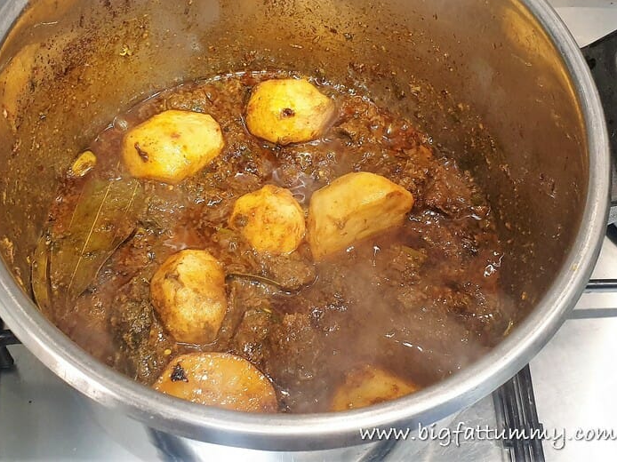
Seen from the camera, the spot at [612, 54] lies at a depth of 41.7 cm.
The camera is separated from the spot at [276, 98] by 52.7 cm.
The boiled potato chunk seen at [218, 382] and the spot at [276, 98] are 16.5 cm apart.
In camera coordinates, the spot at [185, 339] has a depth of 45.9 cm.
